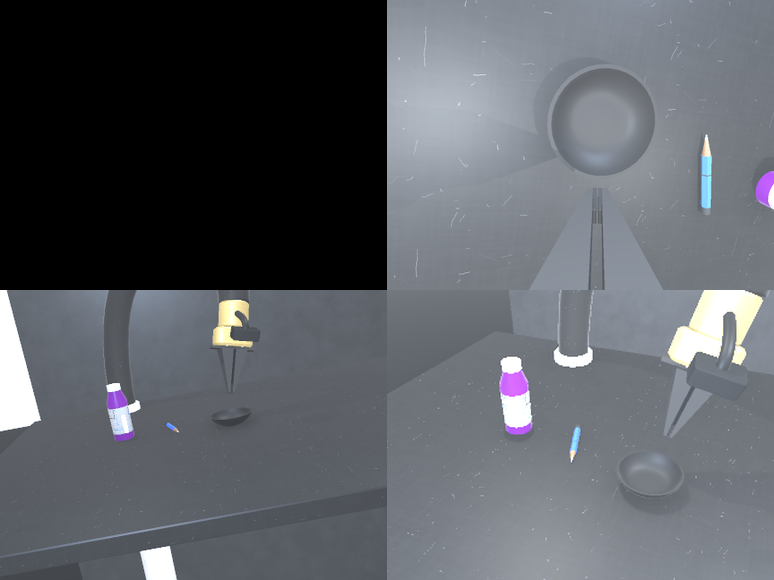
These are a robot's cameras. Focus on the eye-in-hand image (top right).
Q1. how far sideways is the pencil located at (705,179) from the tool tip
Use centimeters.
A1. right 11.7 cm

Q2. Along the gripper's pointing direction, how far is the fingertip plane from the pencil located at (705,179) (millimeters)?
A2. 77 mm

